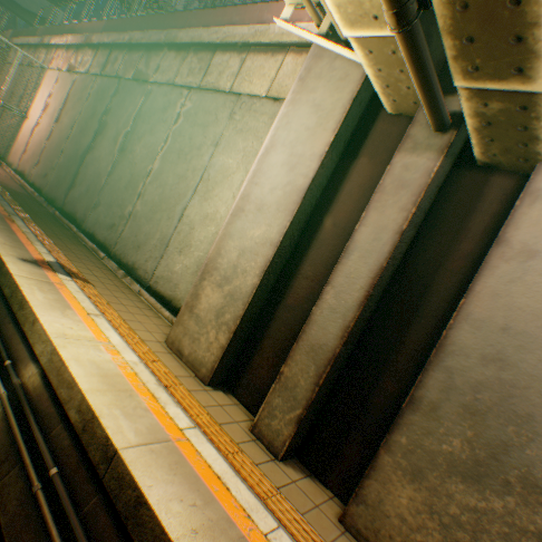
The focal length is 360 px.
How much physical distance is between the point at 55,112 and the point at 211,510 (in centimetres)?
1633

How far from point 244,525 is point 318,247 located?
3.39 meters

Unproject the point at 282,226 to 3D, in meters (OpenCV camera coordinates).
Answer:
(0.17, -0.63, 5.10)

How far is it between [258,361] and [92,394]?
2255 millimetres

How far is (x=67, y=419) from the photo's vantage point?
12.6 feet

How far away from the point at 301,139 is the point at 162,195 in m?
4.42

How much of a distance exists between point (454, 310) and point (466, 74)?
2.29 meters

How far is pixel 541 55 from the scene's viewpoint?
2341 millimetres

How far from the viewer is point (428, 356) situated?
3.94 m

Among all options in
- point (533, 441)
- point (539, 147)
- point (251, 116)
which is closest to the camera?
point (533, 441)

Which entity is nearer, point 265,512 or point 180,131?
point 265,512

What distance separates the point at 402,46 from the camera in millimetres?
3094

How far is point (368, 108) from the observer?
17.1ft

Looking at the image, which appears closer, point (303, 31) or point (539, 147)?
point (539, 147)

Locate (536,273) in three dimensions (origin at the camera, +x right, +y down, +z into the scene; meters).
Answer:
(2.42, 0.03, 3.28)

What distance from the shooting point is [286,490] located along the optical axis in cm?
377

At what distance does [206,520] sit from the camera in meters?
2.90

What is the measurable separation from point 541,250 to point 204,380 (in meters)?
4.35

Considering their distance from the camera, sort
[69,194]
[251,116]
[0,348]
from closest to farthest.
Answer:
1. [0,348]
2. [251,116]
3. [69,194]

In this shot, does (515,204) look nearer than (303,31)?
Yes

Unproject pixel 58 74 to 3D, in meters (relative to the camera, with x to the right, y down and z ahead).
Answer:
(-9.09, -8.41, 15.31)

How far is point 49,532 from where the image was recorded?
9.99 feet

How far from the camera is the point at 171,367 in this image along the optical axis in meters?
5.20
